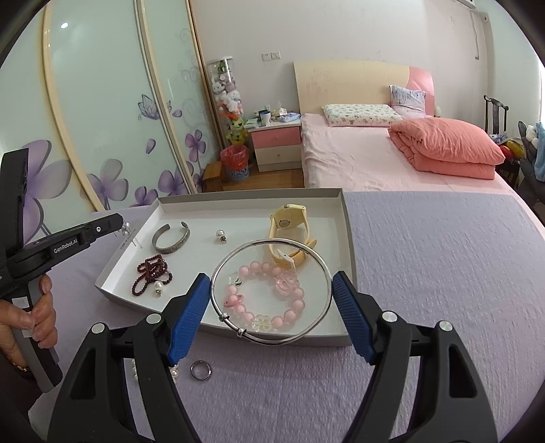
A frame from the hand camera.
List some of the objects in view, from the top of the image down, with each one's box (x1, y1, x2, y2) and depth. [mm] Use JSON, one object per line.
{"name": "pink white nightstand", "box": [247, 120, 302, 172], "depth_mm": 1817}
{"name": "red trash bin", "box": [220, 145, 249, 181], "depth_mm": 1797}
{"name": "white tray", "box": [95, 189, 357, 346], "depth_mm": 317}
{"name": "yellow wristwatch", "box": [269, 204, 317, 269], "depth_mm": 267}
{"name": "silver ring", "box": [152, 221, 190, 255], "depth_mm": 285}
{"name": "dark red bead bracelet", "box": [132, 255, 173, 296], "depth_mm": 258}
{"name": "pink bead bracelet", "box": [223, 261, 305, 332], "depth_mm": 214}
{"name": "pearl earring", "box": [154, 280, 164, 297], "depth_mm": 230}

